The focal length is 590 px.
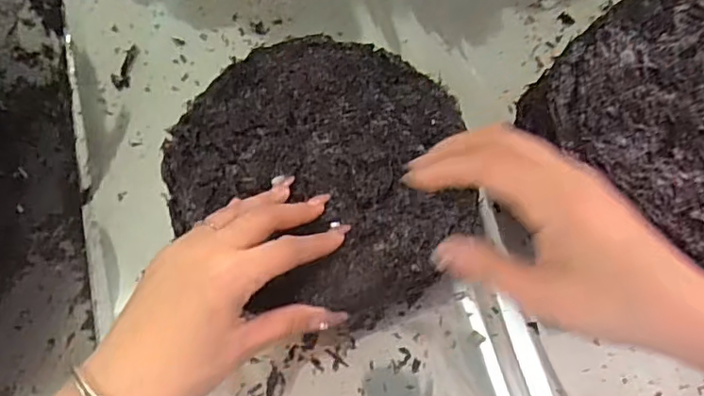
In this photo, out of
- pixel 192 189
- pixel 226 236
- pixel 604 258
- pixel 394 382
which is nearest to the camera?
pixel 604 258

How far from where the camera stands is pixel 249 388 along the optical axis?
454mm

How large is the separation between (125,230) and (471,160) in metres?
0.314

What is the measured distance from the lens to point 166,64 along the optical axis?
0.539 metres

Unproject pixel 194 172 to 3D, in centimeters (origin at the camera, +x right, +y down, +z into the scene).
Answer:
(-10.8, -1.8, 40.7)

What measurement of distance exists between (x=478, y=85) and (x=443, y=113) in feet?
0.377

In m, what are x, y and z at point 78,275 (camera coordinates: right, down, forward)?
(-0.229, 0.065, 0.494)

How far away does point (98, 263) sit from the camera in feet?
1.605

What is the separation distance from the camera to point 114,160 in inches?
20.20

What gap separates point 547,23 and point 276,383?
1.313 ft

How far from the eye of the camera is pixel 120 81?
53.4 cm

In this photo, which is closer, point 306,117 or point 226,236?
point 226,236

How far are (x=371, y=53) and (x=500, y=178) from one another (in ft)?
0.613

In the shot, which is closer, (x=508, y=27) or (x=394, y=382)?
(x=394, y=382)

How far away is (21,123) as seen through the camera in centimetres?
53.7

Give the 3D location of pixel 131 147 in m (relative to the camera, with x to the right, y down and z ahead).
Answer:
(-0.192, -0.044, 0.514)

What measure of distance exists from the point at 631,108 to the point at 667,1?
93 mm

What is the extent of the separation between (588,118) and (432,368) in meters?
0.217

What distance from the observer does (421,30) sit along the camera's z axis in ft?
1.778

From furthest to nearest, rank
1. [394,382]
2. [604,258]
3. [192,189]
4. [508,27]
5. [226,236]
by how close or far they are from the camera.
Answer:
[508,27] → [394,382] → [192,189] → [226,236] → [604,258]

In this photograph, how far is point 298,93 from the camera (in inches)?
17.05

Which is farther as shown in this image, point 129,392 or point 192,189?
point 192,189

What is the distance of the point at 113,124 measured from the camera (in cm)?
52.3
